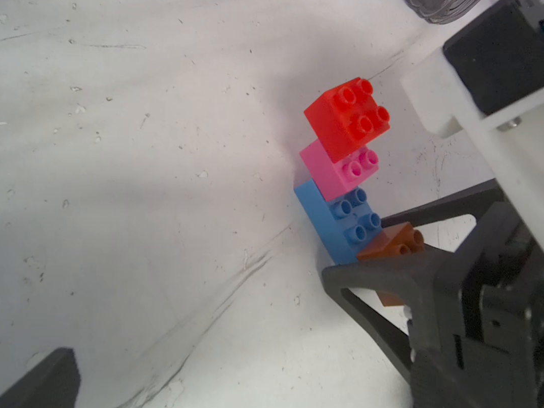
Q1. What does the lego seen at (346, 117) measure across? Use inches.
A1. 1.4 in.

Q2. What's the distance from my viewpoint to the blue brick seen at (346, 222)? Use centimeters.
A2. 19.8 cm.

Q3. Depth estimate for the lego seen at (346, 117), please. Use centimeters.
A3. 17.1 cm.

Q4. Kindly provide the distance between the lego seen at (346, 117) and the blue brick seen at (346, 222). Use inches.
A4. 2.4 in.

